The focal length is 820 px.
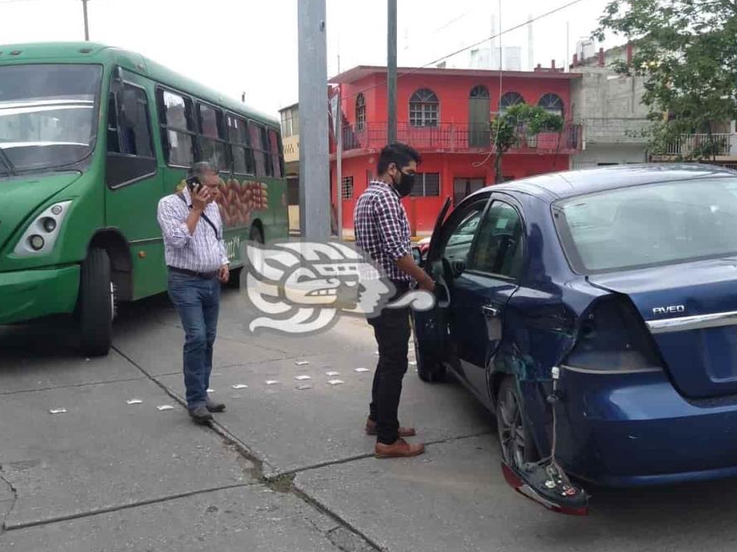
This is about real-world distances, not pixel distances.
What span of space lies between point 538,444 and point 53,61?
6.05 m

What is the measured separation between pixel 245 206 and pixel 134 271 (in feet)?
15.5

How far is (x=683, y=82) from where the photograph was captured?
20.5 metres

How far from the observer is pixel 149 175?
27.9 ft

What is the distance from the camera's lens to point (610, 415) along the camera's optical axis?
3201 millimetres

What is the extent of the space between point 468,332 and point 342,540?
1560 millimetres

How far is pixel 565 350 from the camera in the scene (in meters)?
3.35

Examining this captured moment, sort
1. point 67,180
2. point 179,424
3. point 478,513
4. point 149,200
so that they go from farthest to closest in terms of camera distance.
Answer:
1. point 149,200
2. point 67,180
3. point 179,424
4. point 478,513

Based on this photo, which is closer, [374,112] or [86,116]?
[86,116]

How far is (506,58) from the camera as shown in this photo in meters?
39.7

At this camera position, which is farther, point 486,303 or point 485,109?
point 485,109

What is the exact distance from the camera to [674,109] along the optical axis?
20.8m

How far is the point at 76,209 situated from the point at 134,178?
4.62ft

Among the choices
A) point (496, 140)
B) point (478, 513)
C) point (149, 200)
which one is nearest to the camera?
point (478, 513)

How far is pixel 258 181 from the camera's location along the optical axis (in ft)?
44.5

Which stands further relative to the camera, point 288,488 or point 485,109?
point 485,109

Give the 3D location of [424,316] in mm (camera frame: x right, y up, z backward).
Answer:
(376, -272, -5540)

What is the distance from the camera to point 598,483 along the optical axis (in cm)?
334

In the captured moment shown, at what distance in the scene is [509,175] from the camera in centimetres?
3583

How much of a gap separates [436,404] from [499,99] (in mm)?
31161

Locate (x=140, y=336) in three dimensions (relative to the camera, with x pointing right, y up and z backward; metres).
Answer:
(-2.39, -0.63, -8.49)

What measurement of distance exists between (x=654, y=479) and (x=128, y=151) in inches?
244

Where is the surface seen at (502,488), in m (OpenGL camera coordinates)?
(0.68, -1.07, -4.16)
